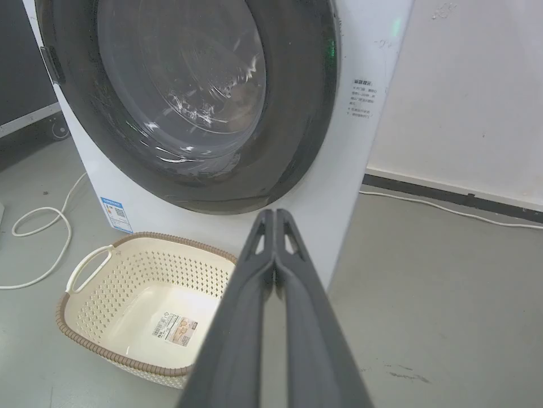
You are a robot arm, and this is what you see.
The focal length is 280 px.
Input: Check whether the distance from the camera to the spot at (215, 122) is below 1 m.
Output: yes
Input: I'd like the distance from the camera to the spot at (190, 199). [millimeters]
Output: approximately 521 mm
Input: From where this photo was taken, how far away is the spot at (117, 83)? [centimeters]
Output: approximately 48.5 cm
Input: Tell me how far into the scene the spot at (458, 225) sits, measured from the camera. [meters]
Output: approximately 0.884 m
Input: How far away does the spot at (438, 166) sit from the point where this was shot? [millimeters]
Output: approximately 905 mm
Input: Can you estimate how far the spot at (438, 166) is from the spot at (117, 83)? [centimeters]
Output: approximately 93.1 cm
